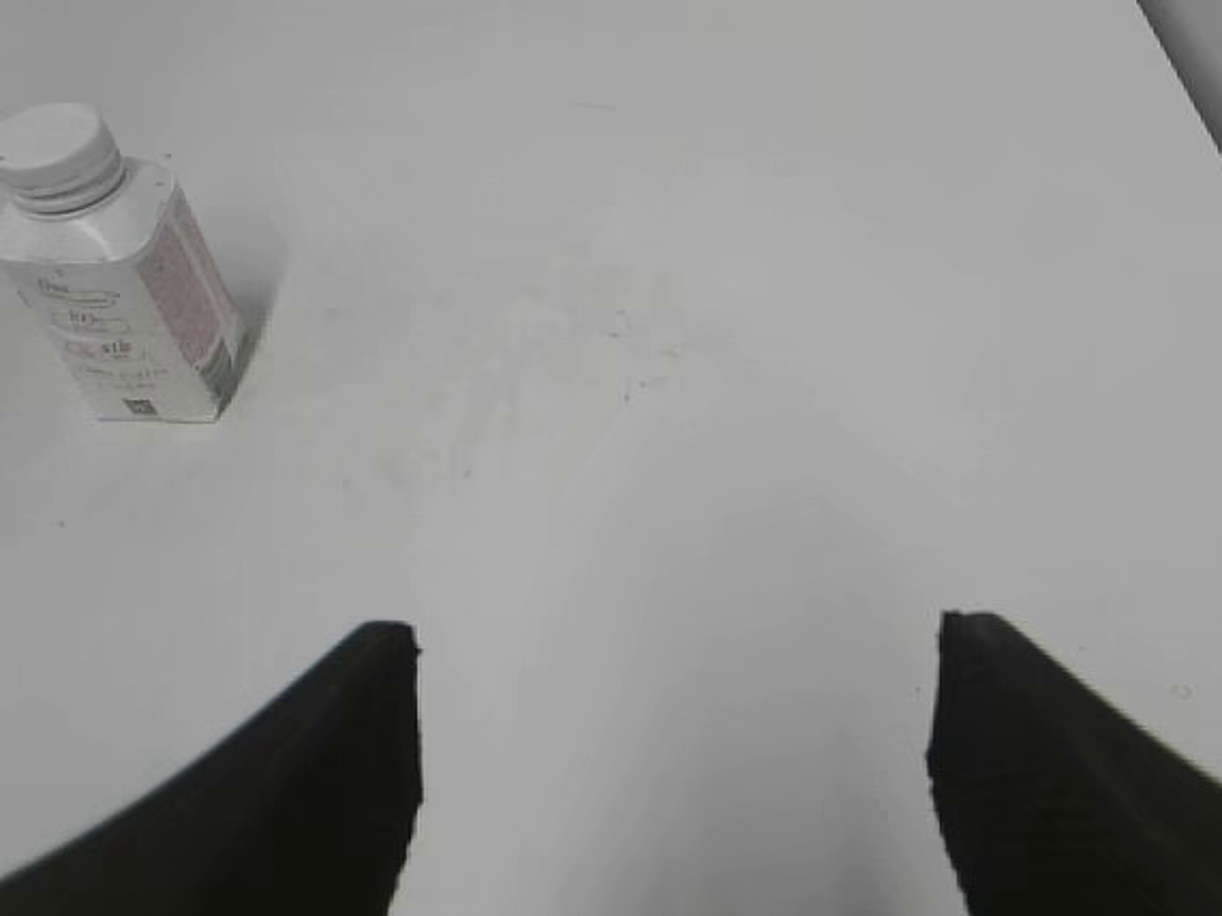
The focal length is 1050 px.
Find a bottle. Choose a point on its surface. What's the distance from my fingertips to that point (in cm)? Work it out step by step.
Where the fingertips would meet: pixel (679, 695), depth ≈ 12.1 cm
Bottle: pixel (131, 292), depth ≈ 38.9 cm
Forward = object depth - fingertip depth = 38.9 - 12.1 = 26.8 cm
Right of the fingertips ≈ -20.4 cm
Down from the fingertips ≈ -9.2 cm
Distance = sqrt(forward^2 + right^2 + down^2) = sqrt(26.8^2 + (-20.4)^2 + (-9.2)^2) = 34.9 cm
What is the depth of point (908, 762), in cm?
35.6
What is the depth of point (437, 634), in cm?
38.5
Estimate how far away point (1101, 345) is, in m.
0.470
